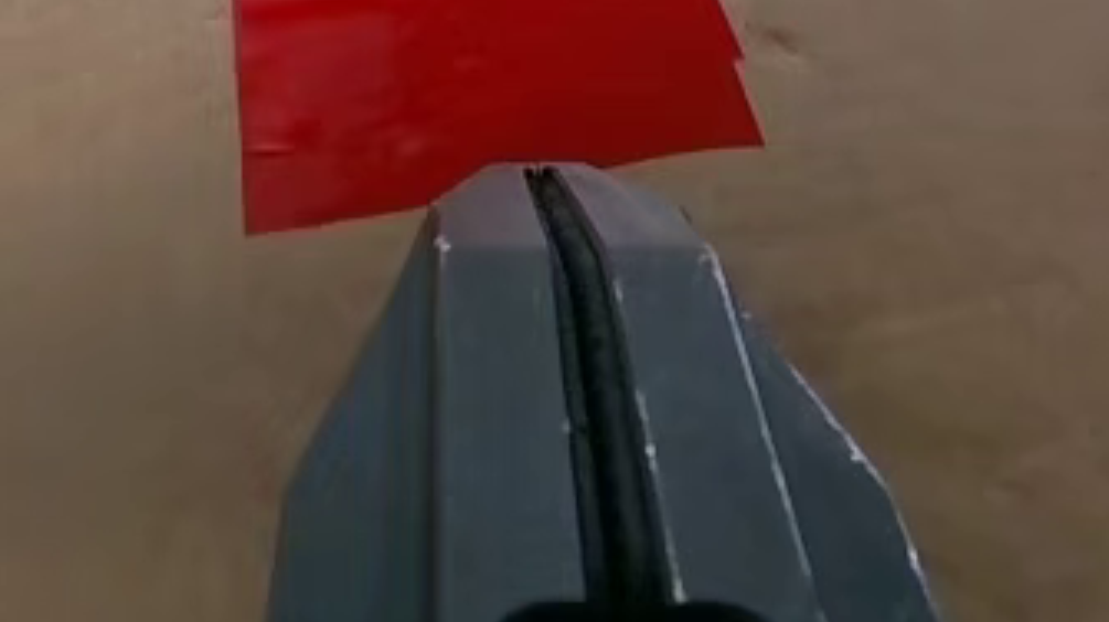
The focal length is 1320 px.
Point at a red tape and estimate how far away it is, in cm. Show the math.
Pixel: (422, 51)
Edges: (241, 87), (726, 22)
Span in pixels = √((726 - 241)² + (87 - 22)²) = 489 px
Real span ≈ 4.3 cm
Distance from the camera = focal length · real span / span in pixels = 1320 · 4.3 / 489 = 11.6 cm
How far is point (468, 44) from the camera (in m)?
0.115
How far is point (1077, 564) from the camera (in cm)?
8.9
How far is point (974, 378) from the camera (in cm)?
10.0
